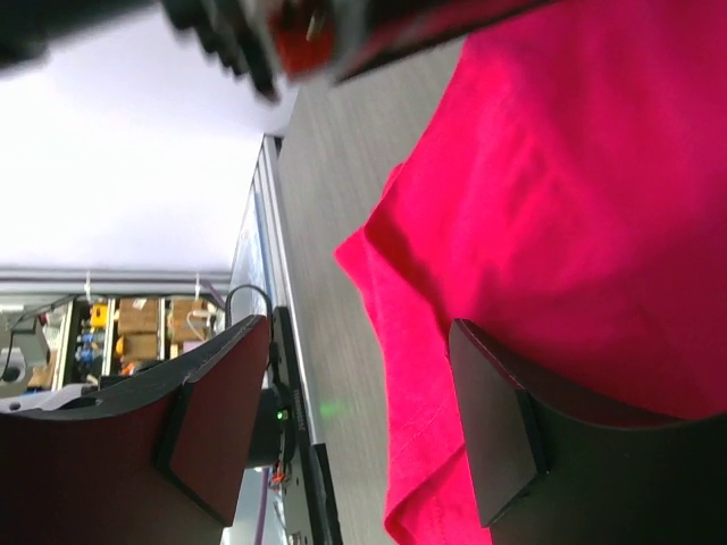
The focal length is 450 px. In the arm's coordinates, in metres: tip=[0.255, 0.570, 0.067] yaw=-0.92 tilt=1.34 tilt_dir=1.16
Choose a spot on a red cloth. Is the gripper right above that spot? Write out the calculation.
Red cloth: pixel (553, 212)
Spot straight below the gripper: (433, 326)
Error right in the picture ≈ 0.053 m
Error up in the picture ≈ 0.030 m
Picture right, in the arm's axes = (cos(yaw), sin(yaw)) = (cos(-0.92), sin(-0.92)) = (0.606, -0.796)
Picture up, in the arm's axes = (-sin(yaw), cos(yaw)) = (0.796, 0.606)
Move = error right * picture right + error up * picture up = 0.053 * (0.606, -0.796) + 0.030 * (0.796, 0.606) = (0.056, -0.024) m
New position = tip + move = (0.255, 0.570) + (0.056, -0.024) = (0.311, 0.546) m
Length of the move = sqrt(0.056^2 + (-0.024)^2) = 0.061 m
Lined up (within 0.02 m)? 0.061 >= 0.02, so no
